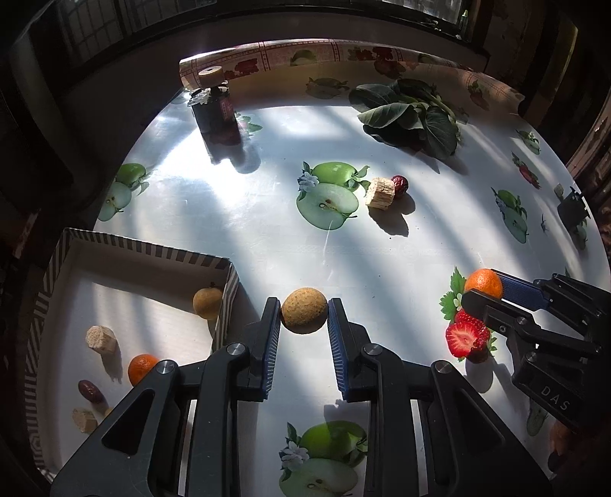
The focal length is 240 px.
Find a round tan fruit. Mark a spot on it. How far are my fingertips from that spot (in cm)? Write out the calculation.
Where the fingertips would meet: at (302, 311), depth ~ 13.1 cm
Round tan fruit: at (304, 311), depth ~ 11.1 cm
Ahead = object depth - fingertip depth = 11.1 - 13.1 = -2.0 cm
Right of the fingertips ~ 0.1 cm
Down from the fingertips ~ -0.5 cm
Distance = sqrt(ahead**2 + right**2 + down**2) = sqrt((-2.0)**2 + 0.1**2 + (-0.5)**2) = 2.1 cm
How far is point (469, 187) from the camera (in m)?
0.24
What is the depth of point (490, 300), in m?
0.11
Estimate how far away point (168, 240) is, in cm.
21.1
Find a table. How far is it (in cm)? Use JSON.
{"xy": [236, 213], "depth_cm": 22.4}
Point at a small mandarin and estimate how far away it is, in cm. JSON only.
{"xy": [141, 367], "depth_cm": 12.7}
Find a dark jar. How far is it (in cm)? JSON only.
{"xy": [212, 108], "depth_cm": 25.4}
